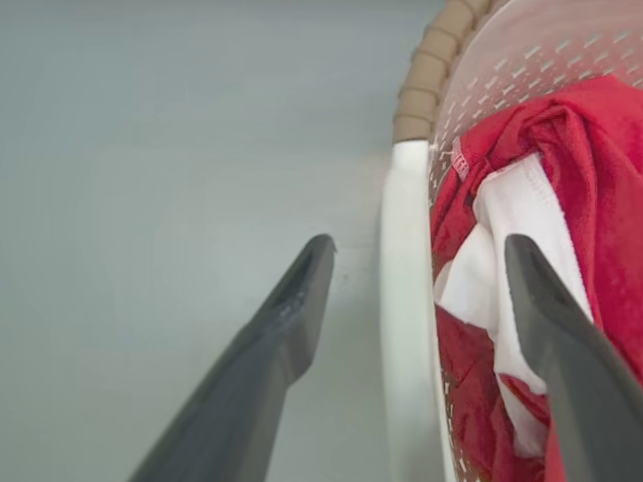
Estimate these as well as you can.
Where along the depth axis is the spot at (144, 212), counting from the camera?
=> 25.1 cm
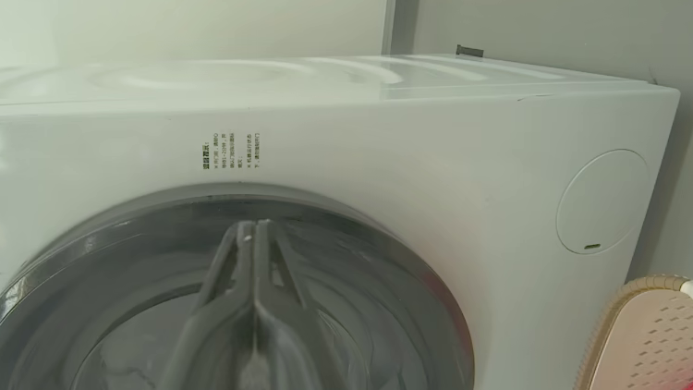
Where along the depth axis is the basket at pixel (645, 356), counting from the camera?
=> 45.8 cm
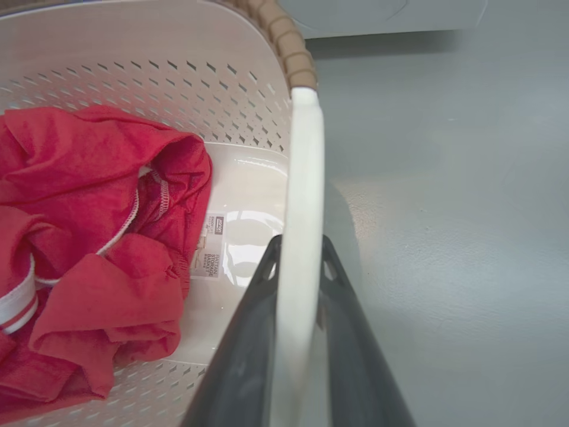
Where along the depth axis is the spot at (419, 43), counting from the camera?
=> 24.4 cm
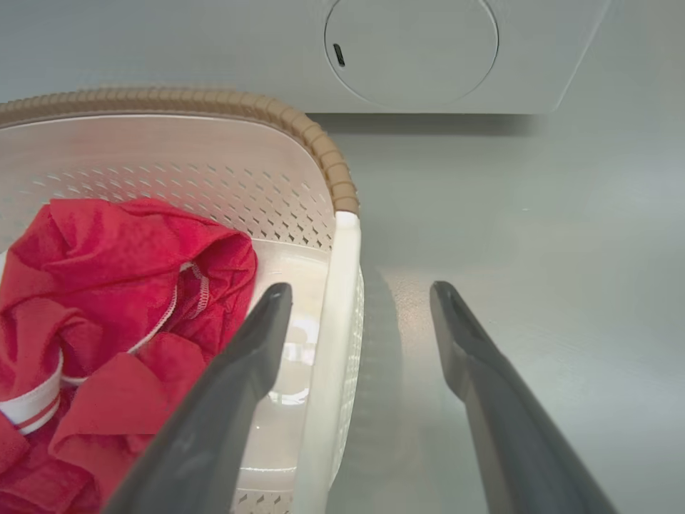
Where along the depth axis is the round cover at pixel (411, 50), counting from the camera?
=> 24.5 cm
